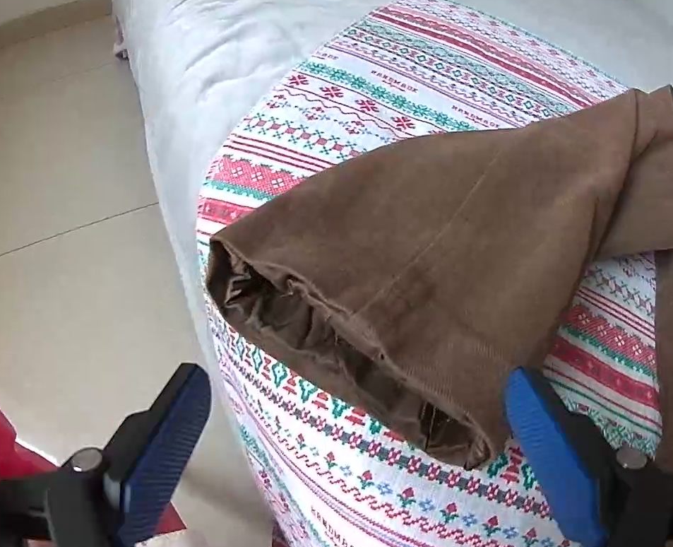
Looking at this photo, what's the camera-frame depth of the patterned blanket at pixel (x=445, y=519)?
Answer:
Close to 5.7 inches.
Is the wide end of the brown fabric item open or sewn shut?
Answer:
Open
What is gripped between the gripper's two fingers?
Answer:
Nothing
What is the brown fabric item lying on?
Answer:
A white cloth with red and green patterns
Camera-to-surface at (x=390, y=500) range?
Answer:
Depth: 6.1 inches.
